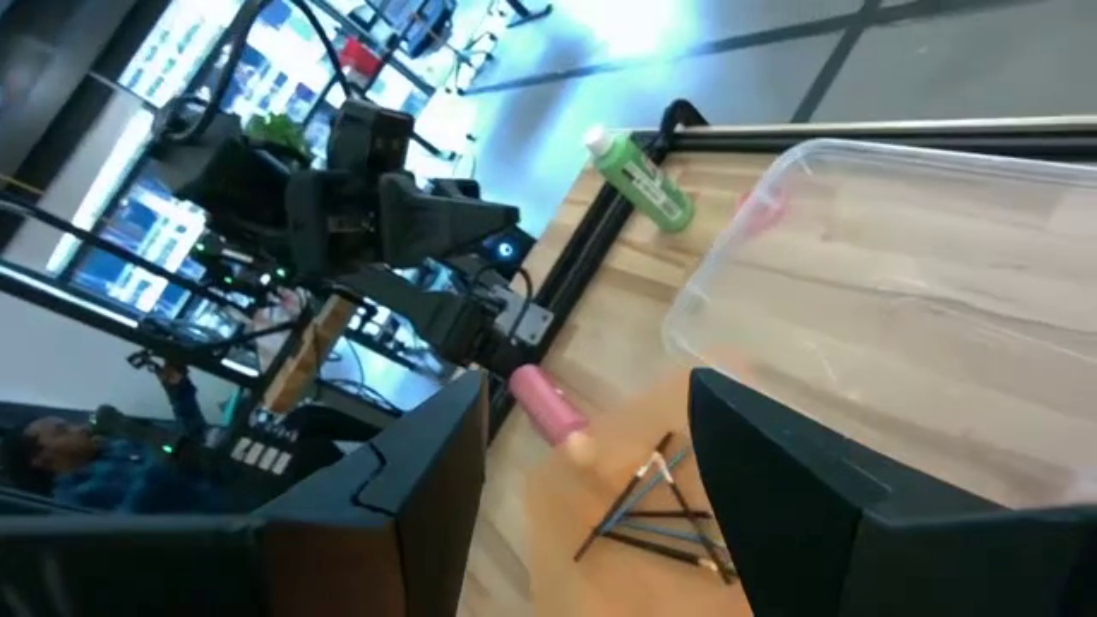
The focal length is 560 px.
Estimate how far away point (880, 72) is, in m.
1.662
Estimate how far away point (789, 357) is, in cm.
50.1
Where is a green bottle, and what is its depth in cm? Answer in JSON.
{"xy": [645, 180], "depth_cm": 63.6}
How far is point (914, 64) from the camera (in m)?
1.585
